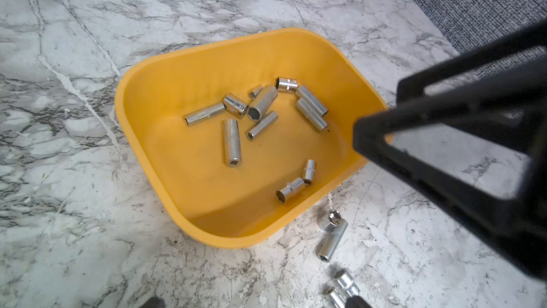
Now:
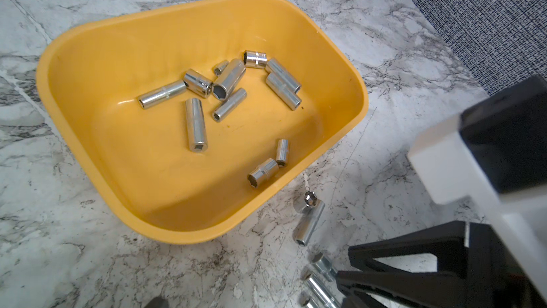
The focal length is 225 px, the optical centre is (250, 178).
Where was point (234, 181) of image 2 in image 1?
[264, 195]
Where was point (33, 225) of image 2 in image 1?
[93, 222]
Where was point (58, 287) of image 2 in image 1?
[111, 278]
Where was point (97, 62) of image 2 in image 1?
[156, 87]
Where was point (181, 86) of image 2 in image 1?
[221, 107]
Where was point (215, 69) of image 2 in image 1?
[250, 93]
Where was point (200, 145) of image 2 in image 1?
[235, 161]
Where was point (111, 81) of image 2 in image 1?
[163, 102]
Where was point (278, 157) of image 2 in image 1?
[305, 176]
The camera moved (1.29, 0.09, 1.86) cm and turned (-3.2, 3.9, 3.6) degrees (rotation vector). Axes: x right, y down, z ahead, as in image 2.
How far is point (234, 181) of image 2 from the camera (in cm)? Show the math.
In image 1: (264, 195)
Lens distortion: small
Corrected for the turn = (264, 195) rotated by (3.2, -3.9, -3.6) degrees = (249, 182)
Disparity in x = 249 - 234 = 15 px
Pixels from centre = 249 - 250 = -1 px
Depth = (focal length * move right - pixels from centre * move ahead) / disparity = (225 * 1.29 - (-1) * 1.86) / 15 = (290.25 - (-1.86)) / 15 = 292.11 / 15 = 19.5 cm
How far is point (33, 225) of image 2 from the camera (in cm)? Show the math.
In image 1: (93, 222)
Lens distortion: small
Corrected for the turn = (93, 222) rotated by (3.2, -3.9, -3.6) degrees = (74, 222)
Disparity in x = 74 - 33 = 41 px
Pixels from centre = 74 - 250 = -176 px
Depth = (focal length * move right - pixels from centre * move ahead) / disparity = (225 * 1.29 - (-176) * 1.86) / 41 = (290.25 - (-327.36)) / 41 = 617.61 / 41 = 15.1 cm
